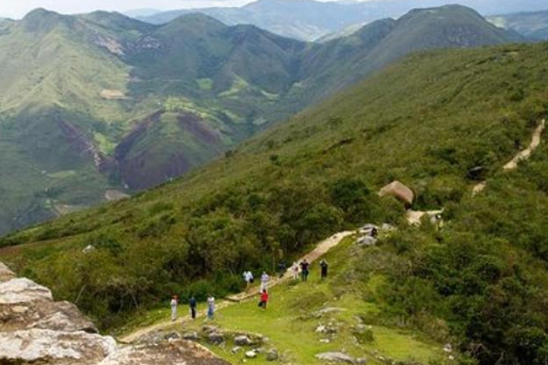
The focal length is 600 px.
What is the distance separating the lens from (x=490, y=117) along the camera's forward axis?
217 ft

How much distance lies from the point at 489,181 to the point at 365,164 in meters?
13.0

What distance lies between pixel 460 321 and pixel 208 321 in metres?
11.4

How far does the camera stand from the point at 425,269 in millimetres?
31537

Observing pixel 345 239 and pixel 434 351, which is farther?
pixel 345 239

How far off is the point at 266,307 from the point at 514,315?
11243 millimetres

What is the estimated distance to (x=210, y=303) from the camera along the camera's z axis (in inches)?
1105

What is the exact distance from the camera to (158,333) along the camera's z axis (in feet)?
82.5

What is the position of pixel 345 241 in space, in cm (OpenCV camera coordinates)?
(447, 375, 3881)

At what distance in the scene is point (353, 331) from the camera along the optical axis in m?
22.9

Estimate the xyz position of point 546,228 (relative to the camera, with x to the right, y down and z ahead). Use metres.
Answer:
(17.20, 2.93, 40.22)

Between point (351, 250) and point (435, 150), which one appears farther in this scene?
point (435, 150)

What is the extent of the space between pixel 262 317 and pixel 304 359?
25.8 ft

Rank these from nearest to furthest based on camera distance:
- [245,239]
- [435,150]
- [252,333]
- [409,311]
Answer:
1. [252,333]
2. [409,311]
3. [245,239]
4. [435,150]

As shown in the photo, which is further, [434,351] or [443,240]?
[443,240]

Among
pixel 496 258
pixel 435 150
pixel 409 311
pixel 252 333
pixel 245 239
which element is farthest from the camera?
pixel 435 150

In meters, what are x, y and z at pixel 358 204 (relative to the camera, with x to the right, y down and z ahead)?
(5.99, 1.58, 44.45)

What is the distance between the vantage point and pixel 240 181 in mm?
70816

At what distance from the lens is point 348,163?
63.0m

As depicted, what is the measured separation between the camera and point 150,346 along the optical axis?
11.2 meters

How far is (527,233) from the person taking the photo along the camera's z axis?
39455 millimetres

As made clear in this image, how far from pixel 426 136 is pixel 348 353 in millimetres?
48216

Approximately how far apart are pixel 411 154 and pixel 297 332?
37.4 metres
